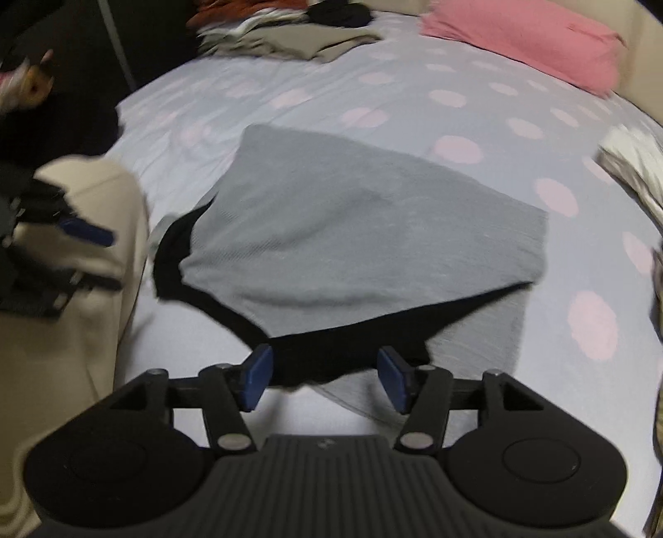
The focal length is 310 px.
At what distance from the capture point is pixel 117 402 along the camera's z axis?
68mm

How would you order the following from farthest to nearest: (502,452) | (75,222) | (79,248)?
(79,248)
(75,222)
(502,452)

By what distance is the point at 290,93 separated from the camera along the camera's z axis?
487mm

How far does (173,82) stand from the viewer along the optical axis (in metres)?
0.651

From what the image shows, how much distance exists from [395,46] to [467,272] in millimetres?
749

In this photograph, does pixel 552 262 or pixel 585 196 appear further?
pixel 585 196

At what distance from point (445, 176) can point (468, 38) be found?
2.812ft

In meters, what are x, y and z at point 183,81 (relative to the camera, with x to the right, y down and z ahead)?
(-0.378, -0.520, 0.631)

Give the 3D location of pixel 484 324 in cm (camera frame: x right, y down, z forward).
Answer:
(12.4, 3.6, 22.1)

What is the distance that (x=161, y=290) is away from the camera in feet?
0.897

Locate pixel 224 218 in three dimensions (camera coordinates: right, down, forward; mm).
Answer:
(-105, -63, 303)

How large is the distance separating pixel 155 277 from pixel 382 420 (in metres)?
0.246

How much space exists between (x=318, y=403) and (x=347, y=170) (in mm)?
229

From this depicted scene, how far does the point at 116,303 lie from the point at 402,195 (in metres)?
0.294

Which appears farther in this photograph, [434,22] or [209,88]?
[434,22]

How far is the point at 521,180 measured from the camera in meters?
0.322

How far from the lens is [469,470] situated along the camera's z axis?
4.6cm

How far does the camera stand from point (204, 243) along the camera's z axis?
0.954 feet

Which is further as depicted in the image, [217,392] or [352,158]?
[352,158]

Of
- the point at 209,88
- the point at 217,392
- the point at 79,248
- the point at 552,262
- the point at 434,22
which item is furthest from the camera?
the point at 434,22

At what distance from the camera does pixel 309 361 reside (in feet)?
0.726

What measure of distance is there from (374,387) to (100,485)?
193 millimetres

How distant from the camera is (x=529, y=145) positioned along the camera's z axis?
368 millimetres
